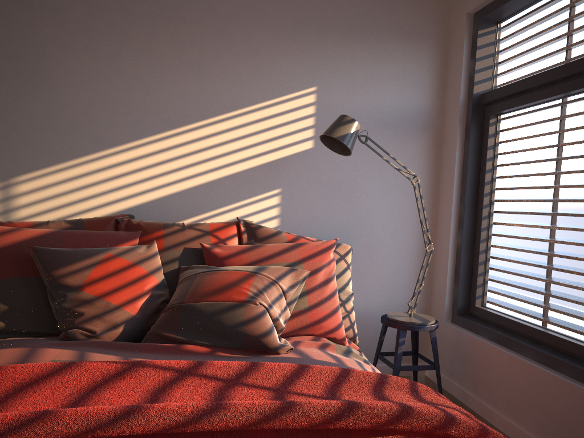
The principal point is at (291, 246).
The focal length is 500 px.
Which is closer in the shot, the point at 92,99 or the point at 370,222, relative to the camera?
the point at 92,99

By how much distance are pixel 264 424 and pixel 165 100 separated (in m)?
2.31

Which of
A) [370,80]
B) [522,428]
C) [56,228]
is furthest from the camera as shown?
[370,80]

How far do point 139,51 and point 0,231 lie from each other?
1.30 meters

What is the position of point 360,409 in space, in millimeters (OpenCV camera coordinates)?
(170, 402, 1249)

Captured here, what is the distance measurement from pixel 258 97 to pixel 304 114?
306 mm

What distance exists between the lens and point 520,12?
287 cm

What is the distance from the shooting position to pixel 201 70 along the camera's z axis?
3.00 m

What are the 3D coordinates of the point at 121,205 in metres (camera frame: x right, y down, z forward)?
(-1.01, -0.24, 2.98)

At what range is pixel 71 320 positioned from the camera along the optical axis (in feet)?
6.89

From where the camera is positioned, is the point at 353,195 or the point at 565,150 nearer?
the point at 565,150

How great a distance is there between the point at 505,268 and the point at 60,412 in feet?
8.35

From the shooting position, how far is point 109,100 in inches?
115

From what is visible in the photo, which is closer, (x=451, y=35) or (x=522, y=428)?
(x=522, y=428)

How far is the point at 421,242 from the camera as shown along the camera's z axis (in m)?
3.39

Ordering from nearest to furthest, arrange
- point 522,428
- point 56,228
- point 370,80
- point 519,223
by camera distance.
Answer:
point 522,428 < point 56,228 < point 519,223 < point 370,80

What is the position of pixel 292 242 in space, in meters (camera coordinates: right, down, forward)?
(0.00, -0.03, 2.88)

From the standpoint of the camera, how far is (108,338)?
2104mm

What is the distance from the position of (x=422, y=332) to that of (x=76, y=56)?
275 centimetres

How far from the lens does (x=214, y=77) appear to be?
9.92ft

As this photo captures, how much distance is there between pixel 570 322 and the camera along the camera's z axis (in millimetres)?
2433

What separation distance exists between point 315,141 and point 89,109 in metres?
1.35

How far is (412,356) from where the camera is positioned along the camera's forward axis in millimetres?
3174
